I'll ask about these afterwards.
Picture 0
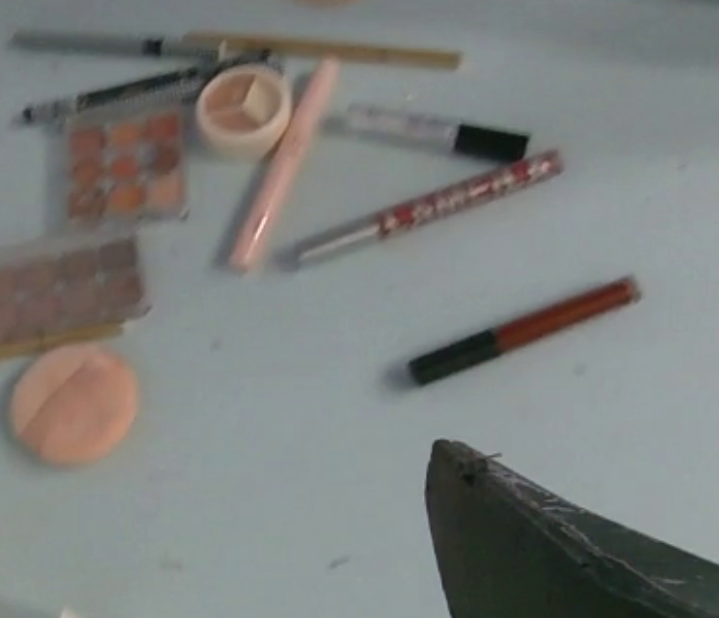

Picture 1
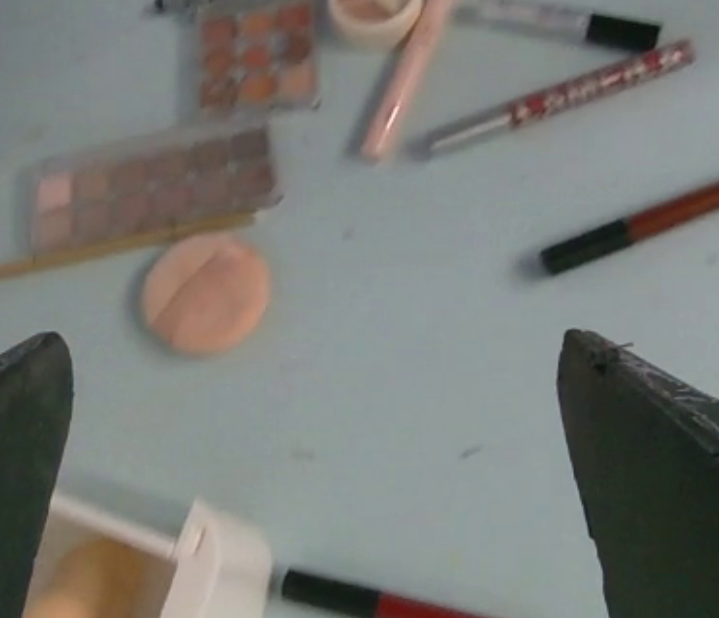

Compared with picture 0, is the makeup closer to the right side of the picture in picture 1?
yes
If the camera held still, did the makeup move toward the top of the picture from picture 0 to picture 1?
yes
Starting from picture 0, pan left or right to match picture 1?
left
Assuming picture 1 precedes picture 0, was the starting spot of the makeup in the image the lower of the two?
no
